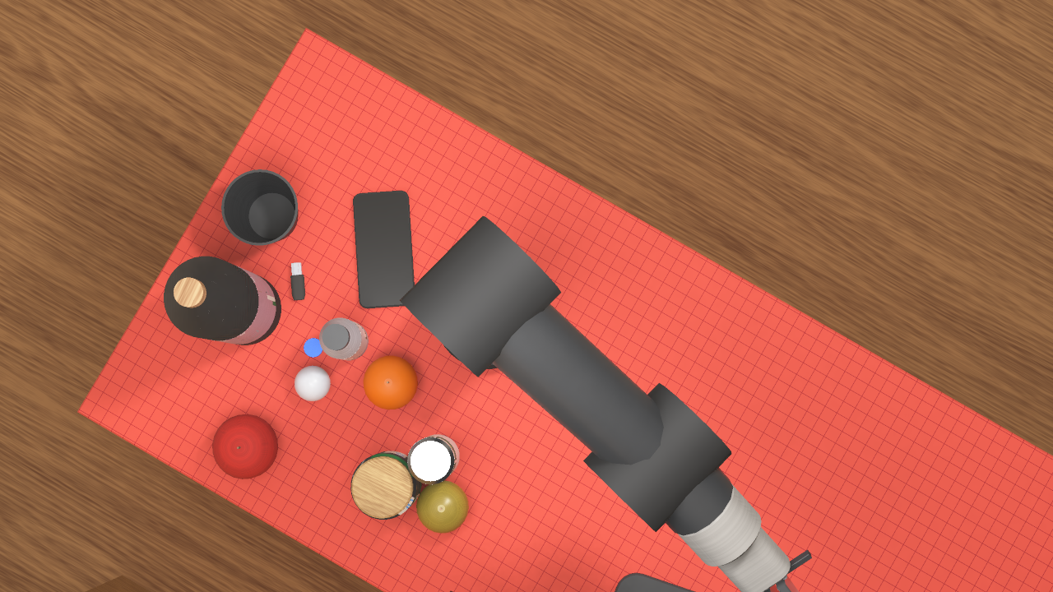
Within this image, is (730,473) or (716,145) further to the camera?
(716,145)

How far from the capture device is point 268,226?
186.5 cm

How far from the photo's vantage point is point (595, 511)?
184.5cm

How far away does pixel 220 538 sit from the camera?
277.2 centimetres

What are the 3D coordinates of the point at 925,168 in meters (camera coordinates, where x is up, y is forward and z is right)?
(0.235, 2.812, 0.734)

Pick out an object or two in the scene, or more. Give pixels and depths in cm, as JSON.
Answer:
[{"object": "phone", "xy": [382, 247], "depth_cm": 185.8}, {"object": "bottle", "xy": [221, 302], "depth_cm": 159.6}]

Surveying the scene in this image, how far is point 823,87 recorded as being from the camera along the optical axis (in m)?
2.822

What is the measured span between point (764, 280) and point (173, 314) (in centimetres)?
143.7

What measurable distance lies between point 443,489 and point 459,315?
56.1cm

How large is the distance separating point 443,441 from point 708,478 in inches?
15.48

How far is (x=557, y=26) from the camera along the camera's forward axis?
9.287ft

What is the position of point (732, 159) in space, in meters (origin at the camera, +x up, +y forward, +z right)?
(0.250, 2.814, 0.379)

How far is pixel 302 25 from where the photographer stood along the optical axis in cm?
283.2

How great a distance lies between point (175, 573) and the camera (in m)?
2.768

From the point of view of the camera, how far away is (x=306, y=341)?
1.857 meters

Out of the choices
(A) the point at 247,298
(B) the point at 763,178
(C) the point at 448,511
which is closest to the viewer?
(A) the point at 247,298

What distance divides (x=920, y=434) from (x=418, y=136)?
0.710 m
